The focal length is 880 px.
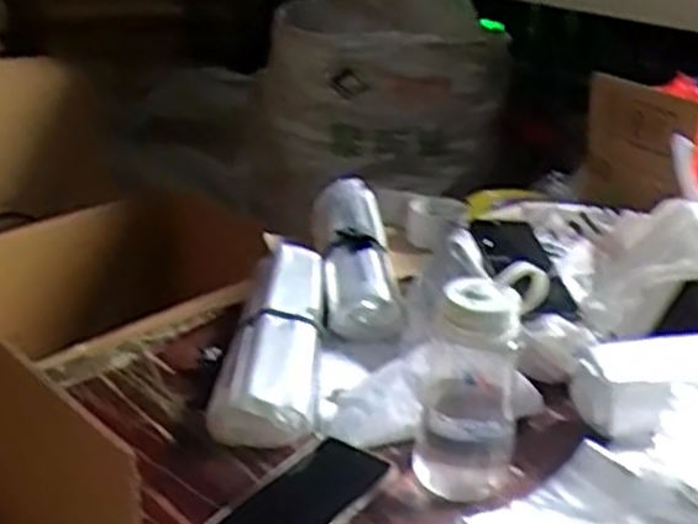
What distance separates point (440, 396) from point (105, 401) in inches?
13.10

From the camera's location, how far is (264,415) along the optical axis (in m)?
0.752

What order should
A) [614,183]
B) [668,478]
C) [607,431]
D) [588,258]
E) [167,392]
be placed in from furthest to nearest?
[614,183] → [588,258] → [167,392] → [607,431] → [668,478]

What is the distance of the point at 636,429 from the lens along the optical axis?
76.0cm

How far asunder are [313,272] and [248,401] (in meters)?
0.283

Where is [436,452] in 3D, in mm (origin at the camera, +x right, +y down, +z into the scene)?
(76, 166, 764)

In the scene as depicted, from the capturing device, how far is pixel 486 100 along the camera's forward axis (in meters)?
2.352

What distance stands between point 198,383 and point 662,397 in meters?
0.430

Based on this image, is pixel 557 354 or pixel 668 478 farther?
pixel 557 354

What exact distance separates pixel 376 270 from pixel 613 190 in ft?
1.262

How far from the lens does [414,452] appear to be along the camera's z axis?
766 millimetres

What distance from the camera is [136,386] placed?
86.0cm

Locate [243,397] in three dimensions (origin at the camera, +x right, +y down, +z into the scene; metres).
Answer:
(-0.090, 0.116, 0.752)

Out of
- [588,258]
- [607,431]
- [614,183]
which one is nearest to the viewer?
[607,431]

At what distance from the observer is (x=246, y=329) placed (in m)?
0.886

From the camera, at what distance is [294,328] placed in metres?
0.877

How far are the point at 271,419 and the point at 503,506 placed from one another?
0.677 ft

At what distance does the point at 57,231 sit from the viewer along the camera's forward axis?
2.037 m

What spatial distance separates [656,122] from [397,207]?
1.155 ft

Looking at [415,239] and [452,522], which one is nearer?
[452,522]

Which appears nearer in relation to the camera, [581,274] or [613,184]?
[581,274]

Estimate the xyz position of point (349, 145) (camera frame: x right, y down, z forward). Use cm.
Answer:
(0.0, -30.6, 230.3)

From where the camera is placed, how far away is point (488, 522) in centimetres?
69.6
